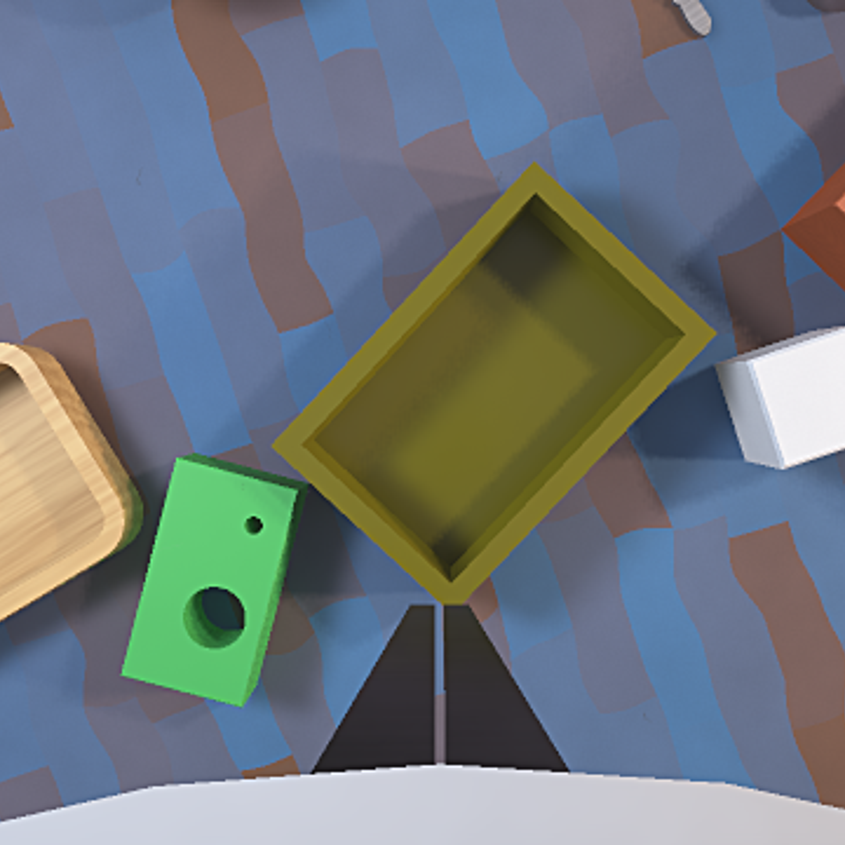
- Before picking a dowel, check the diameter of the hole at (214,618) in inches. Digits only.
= 0.9
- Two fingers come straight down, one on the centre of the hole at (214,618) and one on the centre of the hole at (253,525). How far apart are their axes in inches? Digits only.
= 1.4
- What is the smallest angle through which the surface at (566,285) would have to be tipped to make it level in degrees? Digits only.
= 0
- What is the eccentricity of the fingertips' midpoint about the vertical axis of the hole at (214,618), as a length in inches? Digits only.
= 3.7
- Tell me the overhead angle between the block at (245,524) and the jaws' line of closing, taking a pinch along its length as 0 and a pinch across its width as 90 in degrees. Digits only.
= 75
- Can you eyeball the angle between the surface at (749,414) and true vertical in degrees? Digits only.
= 0
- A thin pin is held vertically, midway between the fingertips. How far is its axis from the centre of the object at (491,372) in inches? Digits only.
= 1.2
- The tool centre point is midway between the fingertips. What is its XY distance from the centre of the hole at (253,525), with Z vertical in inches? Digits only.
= 2.7
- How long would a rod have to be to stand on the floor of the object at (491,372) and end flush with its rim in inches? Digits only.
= 1.0
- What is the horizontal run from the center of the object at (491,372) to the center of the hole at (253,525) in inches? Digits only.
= 3.7
